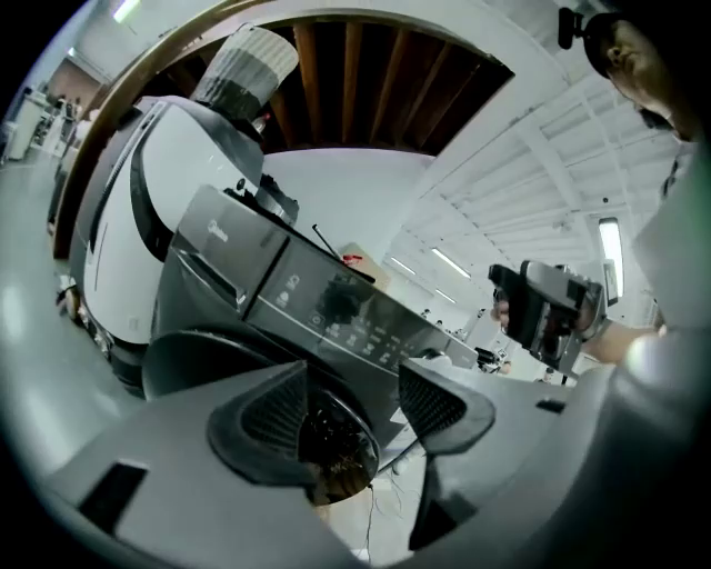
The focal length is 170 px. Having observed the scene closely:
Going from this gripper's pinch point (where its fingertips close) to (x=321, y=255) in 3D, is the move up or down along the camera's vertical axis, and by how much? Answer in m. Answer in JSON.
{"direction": "up", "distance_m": 0.090}

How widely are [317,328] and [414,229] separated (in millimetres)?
4307

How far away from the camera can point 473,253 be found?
10.884ft

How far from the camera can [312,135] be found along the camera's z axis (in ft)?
4.147

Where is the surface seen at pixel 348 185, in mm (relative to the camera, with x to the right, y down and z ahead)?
(-61, -1019, 1605)

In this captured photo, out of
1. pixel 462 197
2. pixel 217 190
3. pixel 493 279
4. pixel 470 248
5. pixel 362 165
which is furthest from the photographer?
pixel 470 248

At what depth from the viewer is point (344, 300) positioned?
8.79 inches

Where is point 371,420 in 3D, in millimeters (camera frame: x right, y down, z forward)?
(30, 238, 239)

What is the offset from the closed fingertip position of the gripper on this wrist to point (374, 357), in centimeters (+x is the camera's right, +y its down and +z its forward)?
(2.2, 5.6, 12.2)

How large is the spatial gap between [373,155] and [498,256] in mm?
3053

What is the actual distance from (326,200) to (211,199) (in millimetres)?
1584

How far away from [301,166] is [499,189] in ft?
7.613

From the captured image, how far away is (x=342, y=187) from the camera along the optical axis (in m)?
1.603

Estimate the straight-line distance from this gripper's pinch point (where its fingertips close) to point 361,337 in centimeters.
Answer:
12.0

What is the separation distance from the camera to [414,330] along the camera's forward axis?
0.240m

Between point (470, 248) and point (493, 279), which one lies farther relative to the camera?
point (470, 248)

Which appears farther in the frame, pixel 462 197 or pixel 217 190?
pixel 462 197

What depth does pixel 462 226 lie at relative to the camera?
269.9 centimetres

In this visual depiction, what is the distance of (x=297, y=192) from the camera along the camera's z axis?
155.8 centimetres

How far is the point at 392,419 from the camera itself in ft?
0.797

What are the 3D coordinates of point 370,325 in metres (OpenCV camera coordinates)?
(0.023, 0.060, 0.229)

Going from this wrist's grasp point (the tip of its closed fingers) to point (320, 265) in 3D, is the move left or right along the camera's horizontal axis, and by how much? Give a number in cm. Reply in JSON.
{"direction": "left", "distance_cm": 5.2}

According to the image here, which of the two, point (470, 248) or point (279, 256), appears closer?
point (279, 256)

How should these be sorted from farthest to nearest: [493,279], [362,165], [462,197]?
[462,197], [362,165], [493,279]

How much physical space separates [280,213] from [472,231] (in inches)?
123.86

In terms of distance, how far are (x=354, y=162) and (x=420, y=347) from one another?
1903 millimetres

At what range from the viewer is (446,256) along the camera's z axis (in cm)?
386.8
